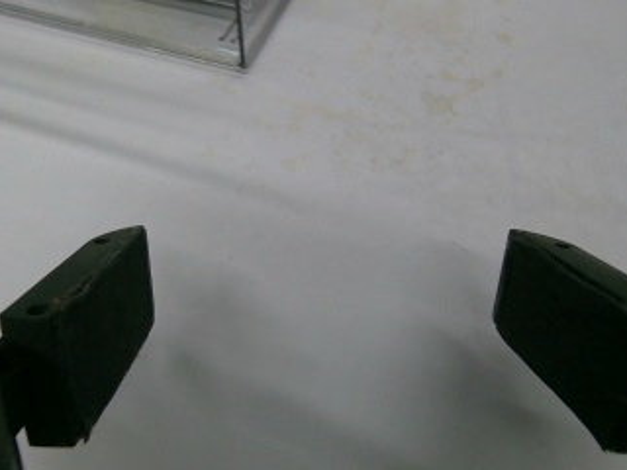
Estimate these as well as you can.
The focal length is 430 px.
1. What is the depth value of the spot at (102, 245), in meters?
0.078
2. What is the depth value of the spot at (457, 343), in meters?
0.113
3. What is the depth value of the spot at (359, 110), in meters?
0.152
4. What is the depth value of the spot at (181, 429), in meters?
0.099
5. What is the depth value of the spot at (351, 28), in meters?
0.175
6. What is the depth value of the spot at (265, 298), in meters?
0.116
